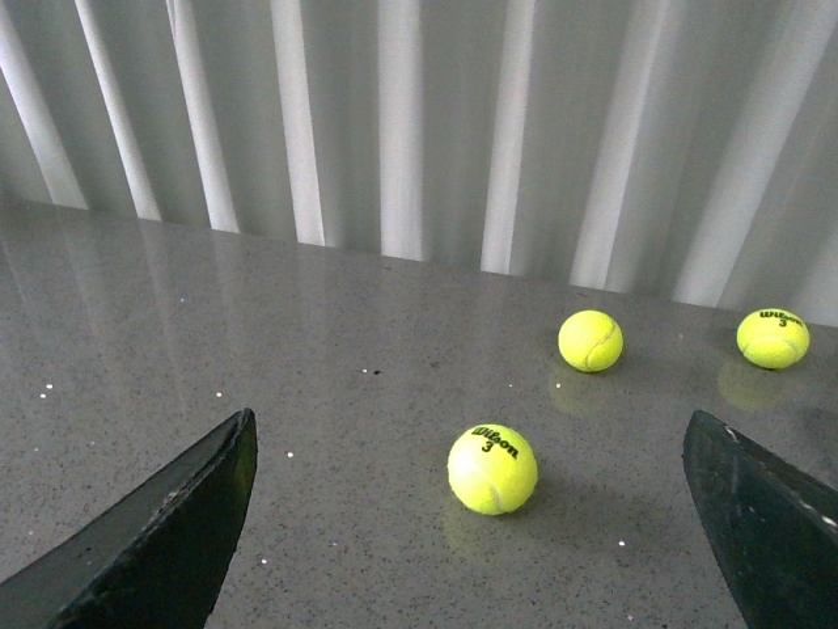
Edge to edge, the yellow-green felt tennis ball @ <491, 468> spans 67mm.
